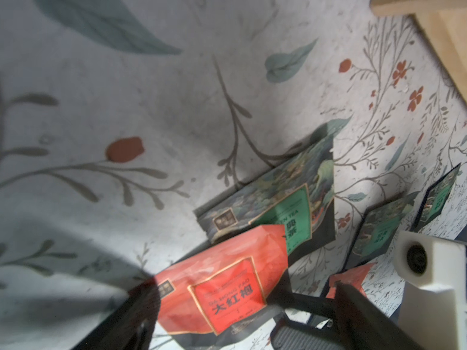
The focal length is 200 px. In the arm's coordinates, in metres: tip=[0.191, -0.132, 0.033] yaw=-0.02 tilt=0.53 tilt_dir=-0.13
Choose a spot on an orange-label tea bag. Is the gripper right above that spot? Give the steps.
Orange-label tea bag: pixel (224, 281)
Spot straight below the gripper: (227, 265)
Error right in the picture ≈ -0.003 m
Error up in the picture ≈ -0.011 m
Picture right, in the arm's axes = (cos(yaw), sin(yaw)) = (cos(-0.02), sin(-0.02)) = (1.000, -0.020)
Picture up, in the arm's axes = (-sin(yaw), cos(yaw)) = (0.020, 1.000)
Move = error right × picture right + error up × picture up = -0.003 × (1.000, -0.020) + (-0.011) × (0.020, 1.000) = (-0.003, -0.011) m
Goal = tip + move = (0.191, -0.132) + (-0.003, -0.011) = (0.188, -0.143) m
Distance to move = √((-0.003)² + (-0.011)²) = 0.011 m
Lined up (within 0.02 m)? 0.011 < 0.02, so yes
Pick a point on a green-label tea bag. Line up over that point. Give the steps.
Green-label tea bag: pixel (270, 203)
Spot straight below the gripper: (227, 265)
Error right in the picture ≈ 0.025 m
Error up in the picture ≈ 0.029 m
Picture right, in the arm's axes = (cos(yaw), sin(yaw)) = (cos(-0.02), sin(-0.02)) = (1.000, -0.020)
Picture up, in the arm's axes = (-sin(yaw), cos(yaw)) = (0.020, 1.000)
Move = error right × picture right + error up × picture up = 0.025 × (1.000, -0.020) + 0.029 × (0.020, 1.000) = (0.026, 0.029) m
Goal = tip + move = (0.191, -0.132) + (0.026, 0.029) = (0.217, -0.103) m
Distance to move = √(0.026² + 0.029²) = 0.039 m
Lined up already (within 0.02 m)? 0.039 ≥ 0.02, so no
